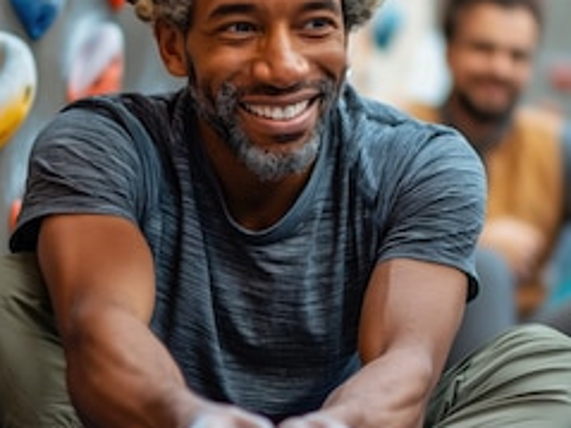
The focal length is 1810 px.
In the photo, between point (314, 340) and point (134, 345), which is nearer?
point (134, 345)

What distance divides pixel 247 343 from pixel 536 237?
4.86ft

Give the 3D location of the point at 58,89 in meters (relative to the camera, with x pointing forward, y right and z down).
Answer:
(2.20, -0.28, -0.15)

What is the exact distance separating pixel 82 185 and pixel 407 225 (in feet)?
0.91

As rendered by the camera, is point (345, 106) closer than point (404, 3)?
Yes

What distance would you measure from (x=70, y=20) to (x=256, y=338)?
2.40 feet

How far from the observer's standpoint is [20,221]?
5.22 feet

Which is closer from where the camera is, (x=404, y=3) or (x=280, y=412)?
(x=280, y=412)

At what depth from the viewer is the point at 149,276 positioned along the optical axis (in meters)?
1.47

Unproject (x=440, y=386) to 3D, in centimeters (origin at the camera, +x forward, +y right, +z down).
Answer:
(160, 14, 15)

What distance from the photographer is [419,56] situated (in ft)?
12.8

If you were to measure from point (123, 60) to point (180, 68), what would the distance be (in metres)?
0.67

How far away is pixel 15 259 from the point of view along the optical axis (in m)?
1.62

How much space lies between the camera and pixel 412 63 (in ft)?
12.7

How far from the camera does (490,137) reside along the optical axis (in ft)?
9.99

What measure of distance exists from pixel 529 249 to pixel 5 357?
5.06 feet

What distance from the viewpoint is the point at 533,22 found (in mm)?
3167

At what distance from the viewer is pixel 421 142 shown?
1644 millimetres

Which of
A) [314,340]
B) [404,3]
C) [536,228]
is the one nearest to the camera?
[314,340]

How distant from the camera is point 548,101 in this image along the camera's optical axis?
13.0ft

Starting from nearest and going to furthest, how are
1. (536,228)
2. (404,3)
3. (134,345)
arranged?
1. (134,345)
2. (536,228)
3. (404,3)

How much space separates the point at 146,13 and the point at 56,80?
468mm

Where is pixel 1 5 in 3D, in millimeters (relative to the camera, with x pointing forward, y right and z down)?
(2050, -323, -237)
